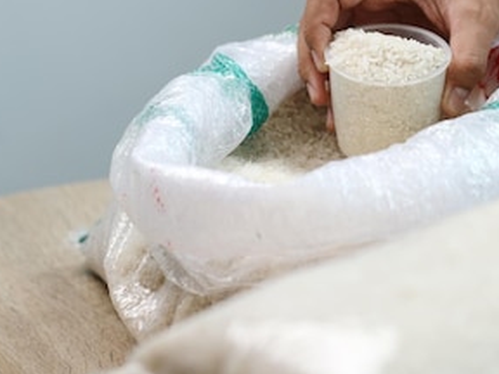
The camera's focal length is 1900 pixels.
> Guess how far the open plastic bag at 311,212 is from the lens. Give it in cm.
Maybe 97.6 centimeters.
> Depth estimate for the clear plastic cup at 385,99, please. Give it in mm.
The camera is 1120 millimeters from the clear plastic cup at 385,99.
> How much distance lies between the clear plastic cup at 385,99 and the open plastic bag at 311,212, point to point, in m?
About 0.160 meters.
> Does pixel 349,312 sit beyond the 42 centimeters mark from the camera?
yes
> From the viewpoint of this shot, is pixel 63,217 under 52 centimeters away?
no
